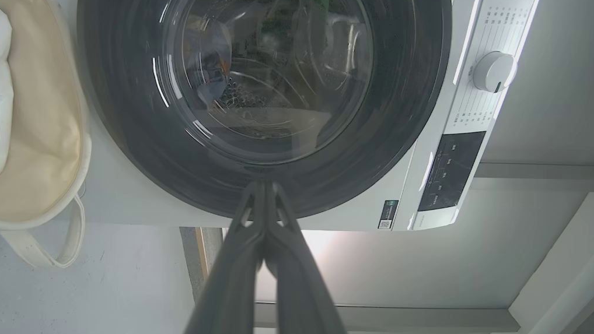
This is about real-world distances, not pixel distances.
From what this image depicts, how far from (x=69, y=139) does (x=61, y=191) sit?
89 mm

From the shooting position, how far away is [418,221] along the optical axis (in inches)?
21.45

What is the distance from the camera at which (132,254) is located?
38.11 inches

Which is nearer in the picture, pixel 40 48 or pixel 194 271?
pixel 40 48

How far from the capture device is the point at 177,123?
43.7cm

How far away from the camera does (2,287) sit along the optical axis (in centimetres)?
47.7

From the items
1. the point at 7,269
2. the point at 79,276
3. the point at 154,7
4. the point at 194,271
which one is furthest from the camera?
the point at 194,271

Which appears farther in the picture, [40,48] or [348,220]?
[348,220]

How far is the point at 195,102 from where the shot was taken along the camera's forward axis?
1.471 ft

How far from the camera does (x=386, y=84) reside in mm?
414

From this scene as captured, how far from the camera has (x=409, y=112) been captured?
41.4 centimetres

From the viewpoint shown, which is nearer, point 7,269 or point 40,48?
point 40,48

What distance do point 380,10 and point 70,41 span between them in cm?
43.3

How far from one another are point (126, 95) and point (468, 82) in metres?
0.511

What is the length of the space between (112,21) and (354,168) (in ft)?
1.271

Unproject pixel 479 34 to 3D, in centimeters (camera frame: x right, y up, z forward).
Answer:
(27.7, 20.1, 44.6)

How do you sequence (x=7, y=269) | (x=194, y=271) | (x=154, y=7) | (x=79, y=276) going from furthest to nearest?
1. (x=194, y=271)
2. (x=79, y=276)
3. (x=7, y=269)
4. (x=154, y=7)

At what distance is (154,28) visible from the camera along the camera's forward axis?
0.368m

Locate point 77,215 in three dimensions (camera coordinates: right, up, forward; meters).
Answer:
(-0.335, -0.075, 0.410)

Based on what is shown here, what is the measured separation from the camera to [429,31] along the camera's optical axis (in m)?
0.375

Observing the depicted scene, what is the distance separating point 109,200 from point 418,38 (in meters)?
0.597

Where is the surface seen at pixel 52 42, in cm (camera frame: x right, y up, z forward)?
(-34.0, 17.4, 35.8)

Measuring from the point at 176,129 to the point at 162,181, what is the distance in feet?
0.289
